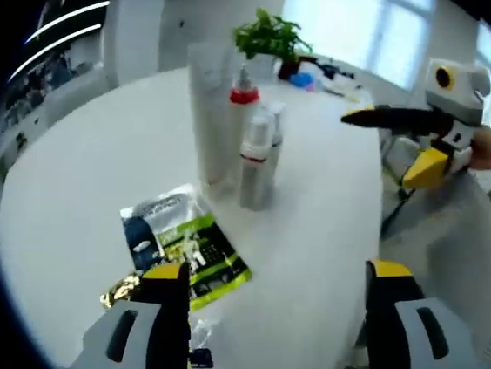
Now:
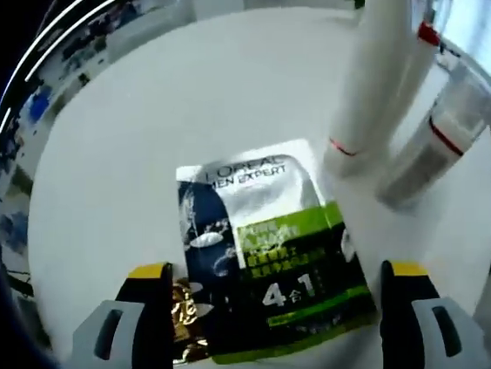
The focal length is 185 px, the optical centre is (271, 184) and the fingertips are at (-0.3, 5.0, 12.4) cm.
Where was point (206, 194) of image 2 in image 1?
[139, 221]
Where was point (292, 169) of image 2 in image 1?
[184, 200]
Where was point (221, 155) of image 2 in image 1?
[144, 199]
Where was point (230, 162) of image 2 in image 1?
[150, 202]
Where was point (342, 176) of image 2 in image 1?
[217, 199]
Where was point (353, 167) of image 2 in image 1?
[222, 192]
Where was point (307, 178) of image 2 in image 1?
[193, 203]
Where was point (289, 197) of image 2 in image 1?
[184, 215]
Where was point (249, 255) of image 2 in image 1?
[166, 249]
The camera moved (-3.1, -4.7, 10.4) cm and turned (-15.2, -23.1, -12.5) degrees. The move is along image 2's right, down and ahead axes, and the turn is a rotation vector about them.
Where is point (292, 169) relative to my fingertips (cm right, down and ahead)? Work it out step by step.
Match in image 1: (184, 200)
Lens distortion: small
Without the rotation = (184, 200) rotated by (15.2, 23.1, 12.5) degrees = (267, 141)
Shift in y = 141 - 169 = -28 px
Pixels from centre = 141 - 184 = -43 px
Depth = (focal length * move down - pixels from centre * move ahead) / shift = (185 * (-4.7) - (-43) * 10.4) / (-28) = (-869.5 - (-447.2)) / (-28) = -422.3 / (-28) = 15.1 cm
Right of the camera = (x - centre x) * depth / focal length = (292 - 271) * 15.1 / 185 = 1.7 cm
Down from the camera = (y - centre y) * depth / focal length = (169 - 184) * 15.1 / 185 = -1.2 cm
Offset = (right, down, depth) - fingertips = (1.7, -1.2, 15.1) - (-0.3, 5.0, 12.4) = (2.0, -6.2, 2.7) cm
Would the fingertips close on that exact spot? no
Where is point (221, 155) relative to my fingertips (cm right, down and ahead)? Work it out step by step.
Match in image 1: (144, 199)
Lens distortion: large, but it mostly cancels out here
Without the rotation = (144, 199) rotated by (15.2, 23.1, 12.5) degrees = (236, 134)
Shift in y = 134 - 155 = -21 px
Pixels from centre = 134 - 184 = -50 px
Depth = (focal length * move down - pixels from centre * move ahead) / shift = (185 * (-4.7) - (-50) * 10.4) / (-21) = (-869.5 - (-520)) / (-21) = -349.5 / (-21) = 16.6 cm
Right of the camera = (x - centre x) * depth / focal length = (221 - 271) * 16.6 / 185 = -4.5 cm
Down from the camera = (y - centre y) * depth / focal length = (155 - 184) * 16.6 / 185 = -2.6 cm
Offset = (right, down, depth) - fingertips = (-4.5, -2.6, 16.6) - (-0.3, 5.0, 12.4) = (-4.2, -7.6, 4.2) cm
Would the fingertips close on that exact spot? no
